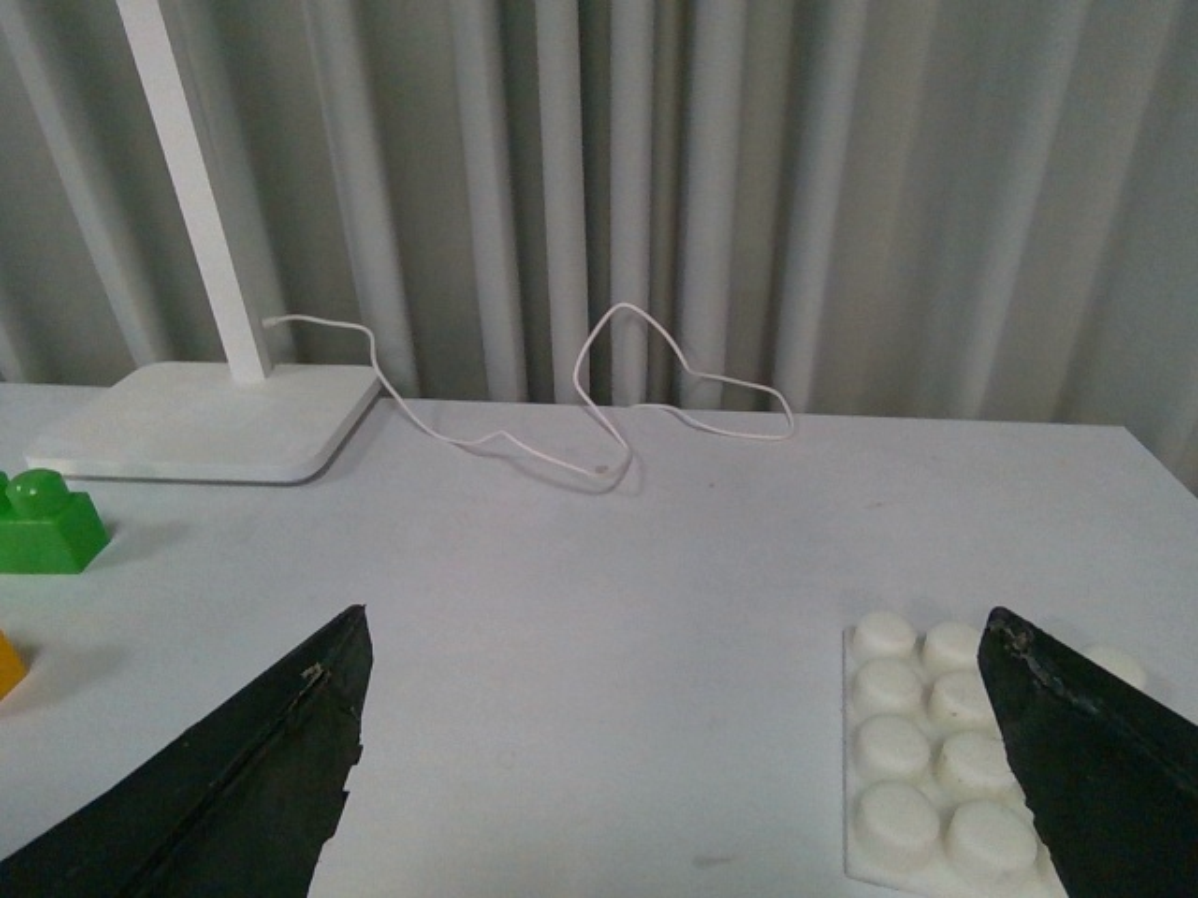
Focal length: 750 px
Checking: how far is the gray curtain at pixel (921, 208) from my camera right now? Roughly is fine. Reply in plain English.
That's 54cm.
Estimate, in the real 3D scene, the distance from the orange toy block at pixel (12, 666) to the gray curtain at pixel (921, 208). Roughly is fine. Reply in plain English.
It comes to 61cm.
